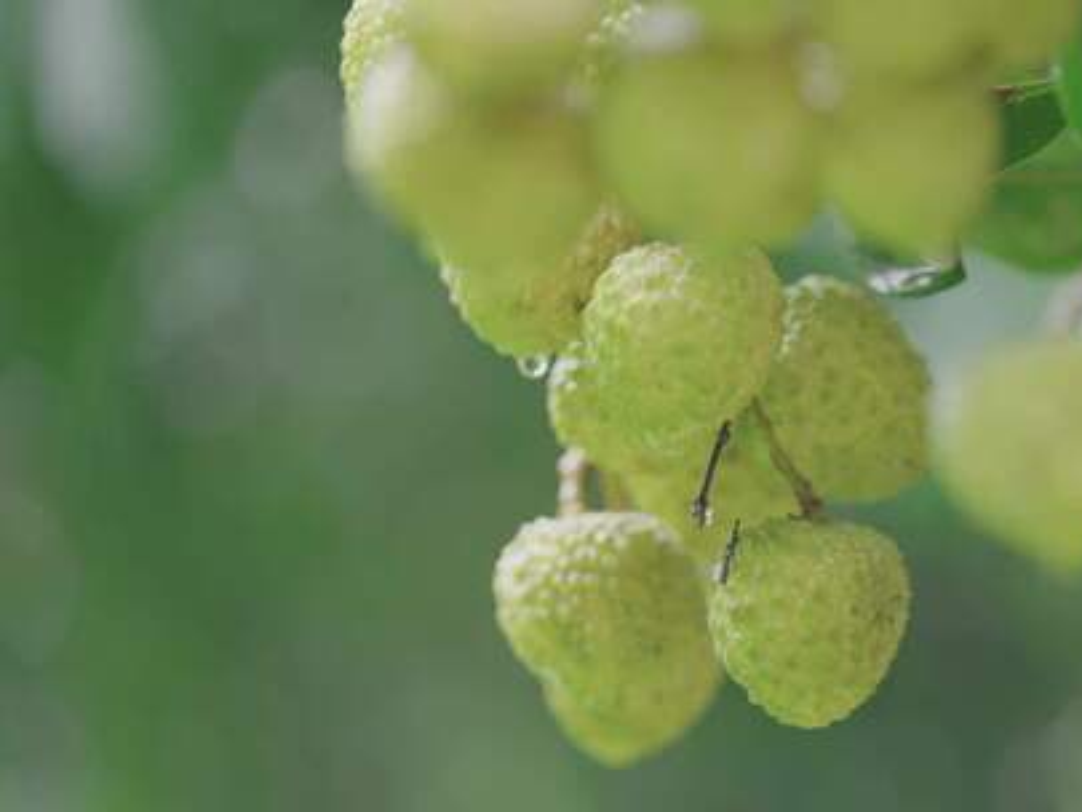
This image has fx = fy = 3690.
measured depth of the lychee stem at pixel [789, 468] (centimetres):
50.5
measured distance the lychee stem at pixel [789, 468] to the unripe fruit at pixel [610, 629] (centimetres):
4.4
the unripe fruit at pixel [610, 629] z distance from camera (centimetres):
53.2
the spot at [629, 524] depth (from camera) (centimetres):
53.9
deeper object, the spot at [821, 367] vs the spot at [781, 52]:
spot at [821, 367]
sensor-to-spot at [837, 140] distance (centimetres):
38.7
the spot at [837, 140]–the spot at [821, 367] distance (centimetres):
11.6
